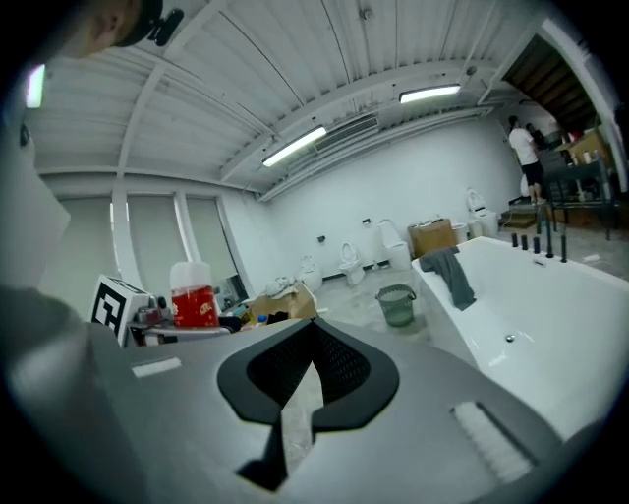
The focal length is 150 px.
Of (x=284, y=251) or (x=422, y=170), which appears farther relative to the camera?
(x=284, y=251)

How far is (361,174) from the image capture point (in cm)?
294.8

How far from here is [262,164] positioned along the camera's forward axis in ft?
8.91

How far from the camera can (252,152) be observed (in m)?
2.00

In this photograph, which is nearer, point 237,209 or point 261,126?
point 261,126

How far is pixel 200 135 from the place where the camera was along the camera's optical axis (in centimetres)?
143.4

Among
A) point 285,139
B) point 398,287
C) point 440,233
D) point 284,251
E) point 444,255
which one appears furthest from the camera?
point 284,251

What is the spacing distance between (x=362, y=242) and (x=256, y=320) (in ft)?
8.38

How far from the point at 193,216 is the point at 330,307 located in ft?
9.02

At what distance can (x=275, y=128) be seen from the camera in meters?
1.80

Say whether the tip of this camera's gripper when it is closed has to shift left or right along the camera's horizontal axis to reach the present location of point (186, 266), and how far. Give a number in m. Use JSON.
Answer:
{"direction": "left", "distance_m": 0.158}

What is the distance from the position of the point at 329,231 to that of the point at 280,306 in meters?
2.31

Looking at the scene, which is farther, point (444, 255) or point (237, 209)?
point (237, 209)

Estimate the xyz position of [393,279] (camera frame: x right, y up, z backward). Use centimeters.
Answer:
(129.3, -54.4, -225.3)

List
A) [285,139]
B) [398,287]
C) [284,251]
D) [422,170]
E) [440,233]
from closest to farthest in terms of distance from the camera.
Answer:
[398,287] < [440,233] < [285,139] < [422,170] < [284,251]

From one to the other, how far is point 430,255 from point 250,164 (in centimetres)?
316.7

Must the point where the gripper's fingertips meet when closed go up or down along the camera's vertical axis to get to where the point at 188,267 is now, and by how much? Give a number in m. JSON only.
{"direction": "up", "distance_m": 0.026}

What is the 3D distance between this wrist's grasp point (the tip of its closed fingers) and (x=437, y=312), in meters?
0.86

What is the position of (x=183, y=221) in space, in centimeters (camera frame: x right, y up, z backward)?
(-201.2, 36.8, -179.8)

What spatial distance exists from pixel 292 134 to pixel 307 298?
255.0cm

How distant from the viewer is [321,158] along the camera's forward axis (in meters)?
2.78

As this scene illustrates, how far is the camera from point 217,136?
1602 mm

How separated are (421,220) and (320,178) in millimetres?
2387

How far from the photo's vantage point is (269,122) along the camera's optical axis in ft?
5.73

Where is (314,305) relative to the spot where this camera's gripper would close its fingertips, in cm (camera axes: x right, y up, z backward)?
(-1.0, -63.6, -153.8)

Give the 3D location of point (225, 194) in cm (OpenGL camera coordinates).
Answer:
(-183.3, 105.5, -266.2)

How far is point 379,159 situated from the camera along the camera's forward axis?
275.5cm
